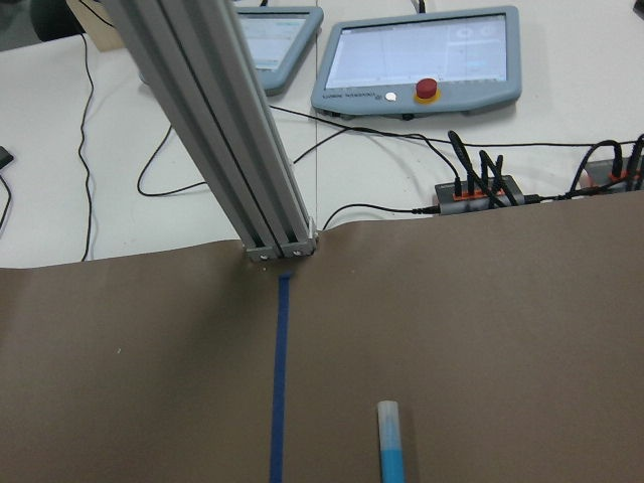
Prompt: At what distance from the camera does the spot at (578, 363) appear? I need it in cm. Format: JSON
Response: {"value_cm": 35.4}

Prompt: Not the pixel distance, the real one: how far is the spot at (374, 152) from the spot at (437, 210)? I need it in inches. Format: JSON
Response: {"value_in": 6.5}

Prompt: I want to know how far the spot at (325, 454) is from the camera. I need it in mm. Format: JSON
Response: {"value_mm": 350}

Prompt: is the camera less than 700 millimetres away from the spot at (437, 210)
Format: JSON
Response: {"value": true}

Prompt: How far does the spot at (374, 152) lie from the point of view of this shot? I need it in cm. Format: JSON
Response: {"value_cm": 64.6}

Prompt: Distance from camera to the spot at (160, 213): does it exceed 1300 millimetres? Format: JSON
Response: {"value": false}

